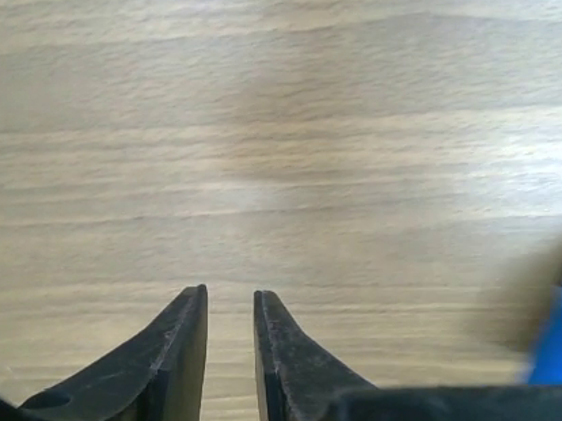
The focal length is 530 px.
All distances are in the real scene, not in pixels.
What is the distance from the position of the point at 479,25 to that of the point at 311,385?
5.86 inches

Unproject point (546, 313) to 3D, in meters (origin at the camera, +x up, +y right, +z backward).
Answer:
(-0.043, 0.111, -0.225)

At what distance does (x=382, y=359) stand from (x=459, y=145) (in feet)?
0.325

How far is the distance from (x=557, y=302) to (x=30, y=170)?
0.221 metres

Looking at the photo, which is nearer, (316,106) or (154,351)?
(154,351)

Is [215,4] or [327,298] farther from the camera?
[327,298]

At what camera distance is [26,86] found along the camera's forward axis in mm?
194

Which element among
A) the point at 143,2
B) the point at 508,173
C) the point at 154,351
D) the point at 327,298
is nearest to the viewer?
the point at 154,351

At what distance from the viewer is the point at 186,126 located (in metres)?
0.198

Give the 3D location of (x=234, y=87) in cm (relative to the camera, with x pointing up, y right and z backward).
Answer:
(4.4, -1.7, -19.2)

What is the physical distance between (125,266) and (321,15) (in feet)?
0.412

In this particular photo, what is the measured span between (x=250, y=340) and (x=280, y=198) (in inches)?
2.70

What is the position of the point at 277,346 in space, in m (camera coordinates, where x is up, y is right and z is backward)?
(-0.026, -0.001, -0.098)

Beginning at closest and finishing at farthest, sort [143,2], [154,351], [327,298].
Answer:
[154,351] < [143,2] < [327,298]

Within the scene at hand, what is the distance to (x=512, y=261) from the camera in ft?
0.709

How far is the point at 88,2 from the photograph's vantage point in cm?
18.2

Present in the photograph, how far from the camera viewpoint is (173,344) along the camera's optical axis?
103 mm

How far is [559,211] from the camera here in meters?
0.208

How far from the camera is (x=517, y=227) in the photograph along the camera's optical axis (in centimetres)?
21.1

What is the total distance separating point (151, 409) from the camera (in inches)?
3.35

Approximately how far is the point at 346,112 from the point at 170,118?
65mm

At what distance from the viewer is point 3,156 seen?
0.670 ft

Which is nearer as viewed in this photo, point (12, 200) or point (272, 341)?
point (272, 341)
